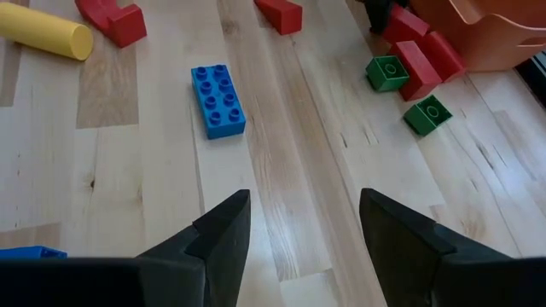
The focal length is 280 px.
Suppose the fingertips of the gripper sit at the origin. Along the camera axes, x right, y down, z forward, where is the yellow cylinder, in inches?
(-8.1, -4.7, 4.4)
